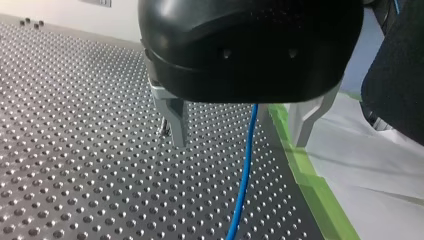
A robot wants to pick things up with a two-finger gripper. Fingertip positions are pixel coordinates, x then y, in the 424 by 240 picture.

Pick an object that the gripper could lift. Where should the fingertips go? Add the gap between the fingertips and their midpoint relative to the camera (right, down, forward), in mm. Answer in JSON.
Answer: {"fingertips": [[237, 155], [256, 161]], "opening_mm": 29, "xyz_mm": [44, 41, 428]}

